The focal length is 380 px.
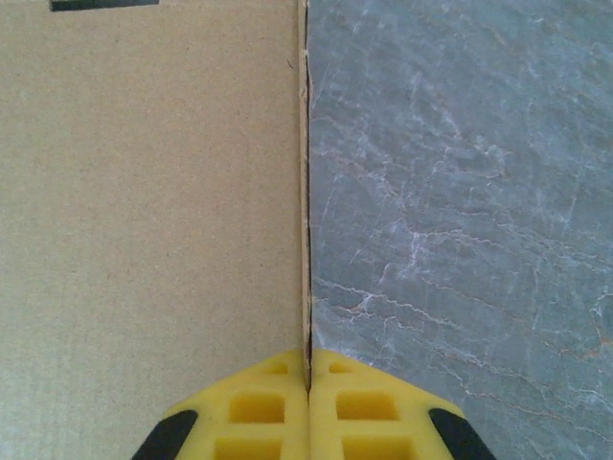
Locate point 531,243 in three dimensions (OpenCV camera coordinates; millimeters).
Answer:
(137, 11, 231)

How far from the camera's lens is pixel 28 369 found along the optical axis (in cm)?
13.1

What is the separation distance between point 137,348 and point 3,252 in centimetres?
5.8

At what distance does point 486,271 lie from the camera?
21.5cm

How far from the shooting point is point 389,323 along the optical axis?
18.7cm

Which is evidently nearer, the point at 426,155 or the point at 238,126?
the point at 238,126

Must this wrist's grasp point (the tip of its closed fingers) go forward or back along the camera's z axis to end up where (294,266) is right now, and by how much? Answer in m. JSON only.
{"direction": "forward", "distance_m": 0.063}

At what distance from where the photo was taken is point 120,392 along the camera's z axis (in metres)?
0.132

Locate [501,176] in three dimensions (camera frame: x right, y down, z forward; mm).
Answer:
(119, -31, 232)

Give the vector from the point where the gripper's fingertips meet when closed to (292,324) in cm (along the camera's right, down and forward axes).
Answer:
(-0.8, 0.4, 5.8)

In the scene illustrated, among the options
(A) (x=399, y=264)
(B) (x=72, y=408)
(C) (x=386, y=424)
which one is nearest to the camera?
(C) (x=386, y=424)

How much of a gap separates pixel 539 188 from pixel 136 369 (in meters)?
0.251

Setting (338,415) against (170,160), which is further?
(170,160)

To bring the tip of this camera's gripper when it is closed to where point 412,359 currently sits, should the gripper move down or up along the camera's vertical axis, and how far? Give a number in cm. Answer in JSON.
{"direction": "down", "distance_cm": 3.2}

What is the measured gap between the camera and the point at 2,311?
13.0 cm

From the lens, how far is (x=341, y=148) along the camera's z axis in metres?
0.196

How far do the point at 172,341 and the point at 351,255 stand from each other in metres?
0.092

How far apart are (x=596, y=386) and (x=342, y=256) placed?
7.32 inches

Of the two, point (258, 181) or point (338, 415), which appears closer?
point (338, 415)

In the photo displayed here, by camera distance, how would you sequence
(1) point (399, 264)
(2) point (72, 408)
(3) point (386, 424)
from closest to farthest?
(3) point (386, 424), (2) point (72, 408), (1) point (399, 264)

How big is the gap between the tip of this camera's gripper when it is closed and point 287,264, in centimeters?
6.5

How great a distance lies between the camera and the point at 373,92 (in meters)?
0.210

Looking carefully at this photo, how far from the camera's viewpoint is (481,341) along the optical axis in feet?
0.672

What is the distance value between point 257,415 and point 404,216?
0.150m

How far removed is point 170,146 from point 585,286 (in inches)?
10.31

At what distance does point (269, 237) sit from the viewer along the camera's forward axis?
15.3cm

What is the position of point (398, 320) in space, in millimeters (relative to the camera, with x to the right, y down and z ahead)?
(45, 48, 190)
